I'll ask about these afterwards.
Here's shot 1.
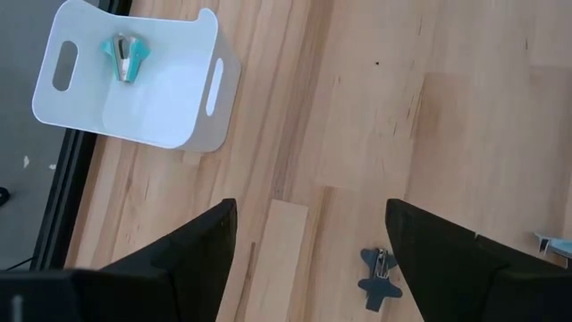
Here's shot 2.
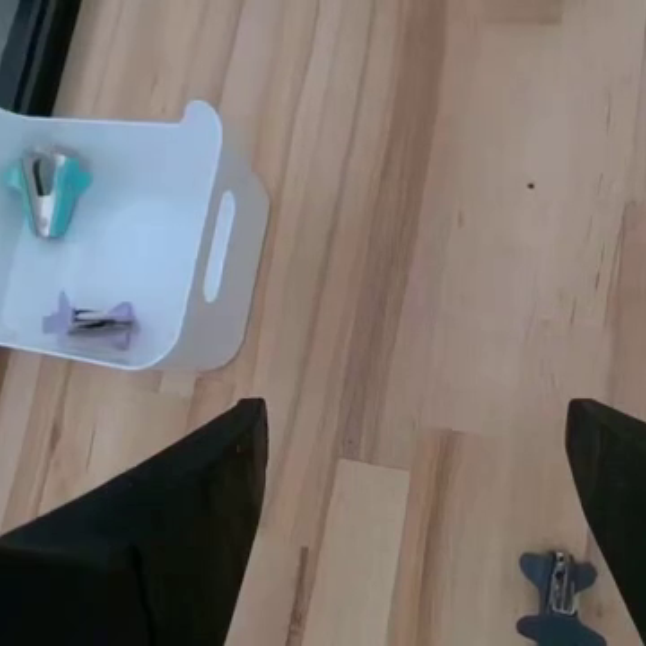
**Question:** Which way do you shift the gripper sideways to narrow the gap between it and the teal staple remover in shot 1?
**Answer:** Left

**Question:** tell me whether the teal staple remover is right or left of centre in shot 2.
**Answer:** Left

